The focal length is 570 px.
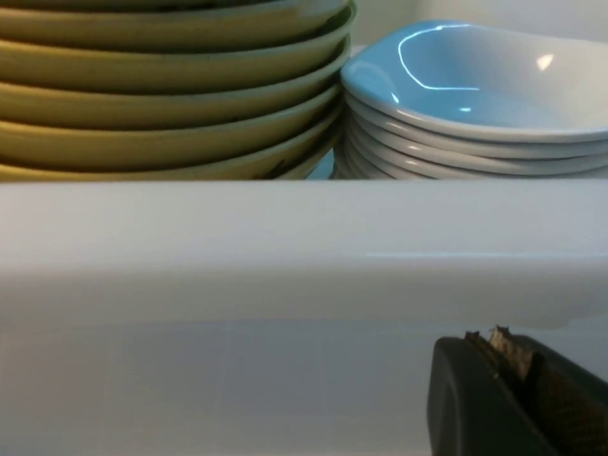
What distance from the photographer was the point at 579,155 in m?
0.212

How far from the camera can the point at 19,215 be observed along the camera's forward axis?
0.124m

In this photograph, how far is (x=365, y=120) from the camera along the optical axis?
0.244 m

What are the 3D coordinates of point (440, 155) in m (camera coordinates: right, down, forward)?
(0.052, -0.028, 0.224)

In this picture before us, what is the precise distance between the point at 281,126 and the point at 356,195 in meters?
0.103

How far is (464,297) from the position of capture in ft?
0.414

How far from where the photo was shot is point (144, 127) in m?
0.200

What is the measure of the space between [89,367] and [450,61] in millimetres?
234

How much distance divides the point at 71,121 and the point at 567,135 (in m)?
0.174

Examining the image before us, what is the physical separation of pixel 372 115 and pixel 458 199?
11.2cm

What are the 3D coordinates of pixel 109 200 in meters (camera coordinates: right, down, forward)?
(-0.044, -0.006, 0.128)

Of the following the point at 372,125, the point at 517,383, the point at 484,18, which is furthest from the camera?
the point at 484,18

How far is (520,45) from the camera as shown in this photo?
295mm

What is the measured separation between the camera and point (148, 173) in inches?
8.16

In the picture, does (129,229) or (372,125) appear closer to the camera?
(129,229)

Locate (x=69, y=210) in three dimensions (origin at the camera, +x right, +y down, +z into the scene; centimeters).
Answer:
(-5.3, -0.4, 12.5)

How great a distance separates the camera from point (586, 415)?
0.090 m

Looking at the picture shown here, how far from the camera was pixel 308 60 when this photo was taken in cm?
22.6

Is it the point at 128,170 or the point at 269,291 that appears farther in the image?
the point at 128,170

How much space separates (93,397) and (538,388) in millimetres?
108

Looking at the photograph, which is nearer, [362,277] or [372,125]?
[362,277]

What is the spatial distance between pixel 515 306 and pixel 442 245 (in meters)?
0.022

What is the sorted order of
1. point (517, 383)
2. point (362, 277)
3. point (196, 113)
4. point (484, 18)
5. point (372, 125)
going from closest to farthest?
point (517, 383) < point (362, 277) < point (196, 113) < point (372, 125) < point (484, 18)
